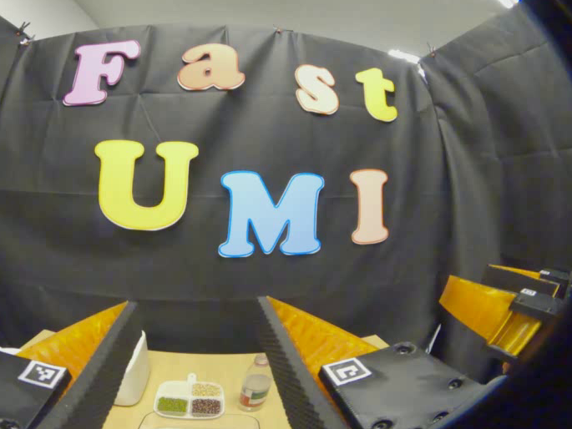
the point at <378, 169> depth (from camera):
0.911 m
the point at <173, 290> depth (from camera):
0.788 m
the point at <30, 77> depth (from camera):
0.516 m
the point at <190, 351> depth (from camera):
0.829 m
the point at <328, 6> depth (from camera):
1.709 m
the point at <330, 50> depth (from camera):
0.911 m
